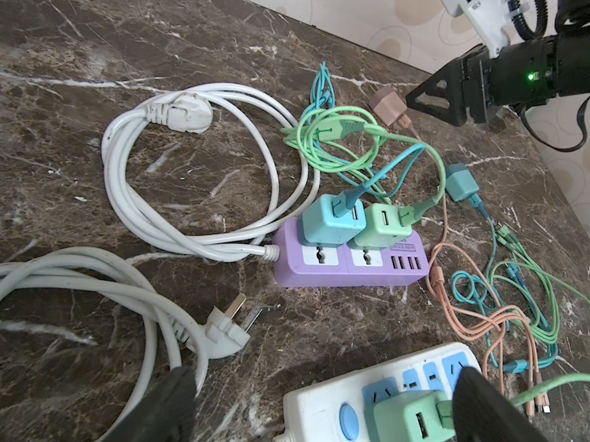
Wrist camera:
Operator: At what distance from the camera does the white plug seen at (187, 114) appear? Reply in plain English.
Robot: It's 27.2 centimetres away.
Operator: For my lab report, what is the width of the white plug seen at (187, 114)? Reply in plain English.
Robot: About 3.3 centimetres.
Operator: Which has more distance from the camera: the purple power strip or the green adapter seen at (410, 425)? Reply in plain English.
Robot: The purple power strip is further.
